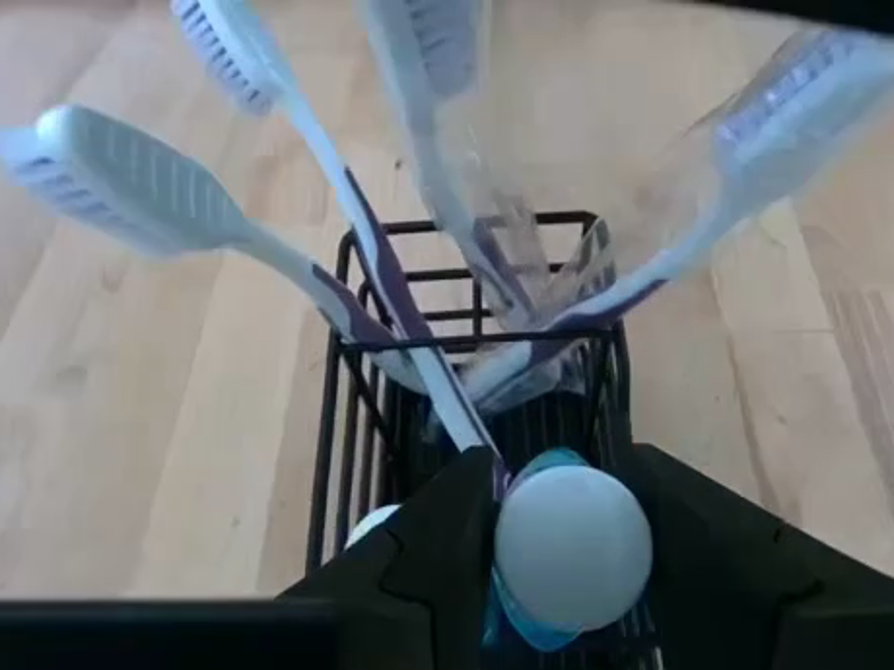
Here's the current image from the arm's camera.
will need to grip the white cap located at (572, 525), how wide is it
Round it.
Answer: 2 cm
If I drew a straight line from the white cap located at (572, 525) to the toothbrush located at (96, 167), how long would it be? Round it.
Answer: 8 cm
